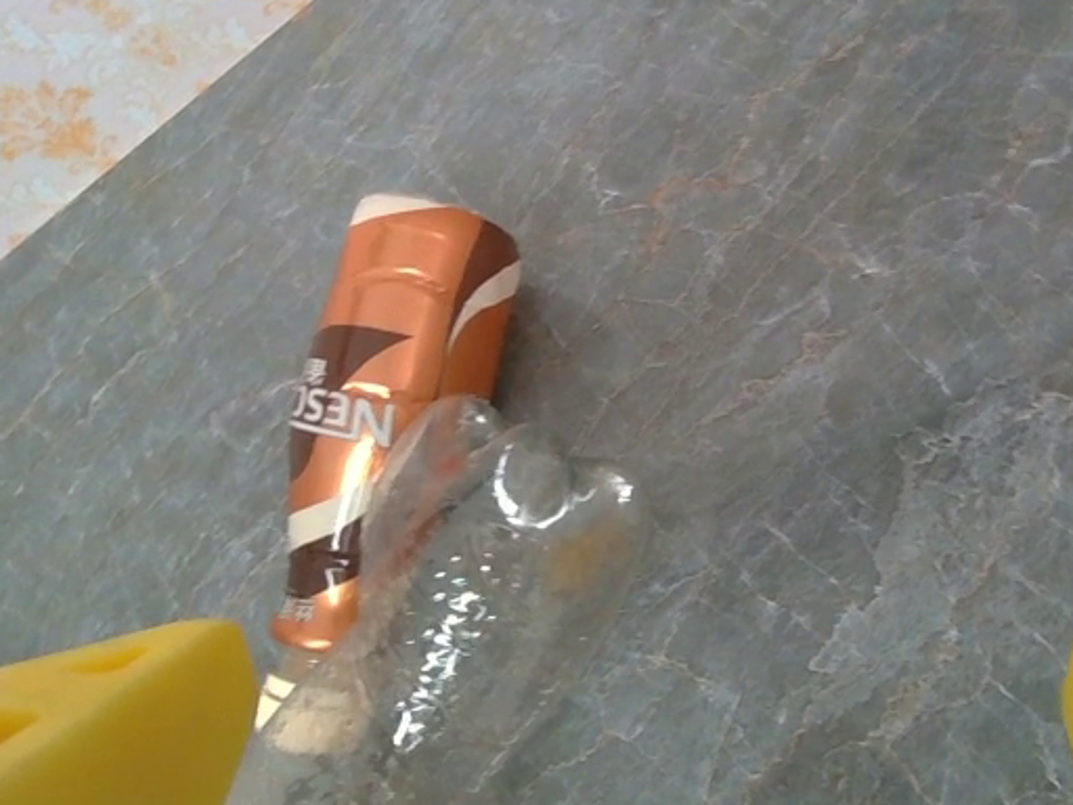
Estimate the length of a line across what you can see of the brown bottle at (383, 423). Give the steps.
Actual size ≈ 13.5 cm
Endpoints: (308, 652), (454, 208)
Size in pixels = √((454 − 308)² + (652 − 208)²) = 467 px
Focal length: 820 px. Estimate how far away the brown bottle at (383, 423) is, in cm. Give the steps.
Depth = focal length × actual size ÷ size in pixels = 820 × 13.5 ÷ 467 = 23.7 cm
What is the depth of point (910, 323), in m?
0.24
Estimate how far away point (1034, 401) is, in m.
0.21
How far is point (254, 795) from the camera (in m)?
0.19
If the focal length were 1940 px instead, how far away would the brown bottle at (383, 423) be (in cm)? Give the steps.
Depth = focal length × actual size ÷ size in pixels = 1940 × 13.5 ÷ 467 = 56.1 cm
